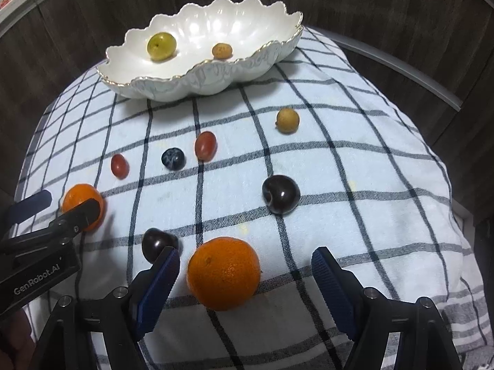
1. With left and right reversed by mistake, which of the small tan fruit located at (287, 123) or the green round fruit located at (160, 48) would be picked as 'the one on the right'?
the green round fruit
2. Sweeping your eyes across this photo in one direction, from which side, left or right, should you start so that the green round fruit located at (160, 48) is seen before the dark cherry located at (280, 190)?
left
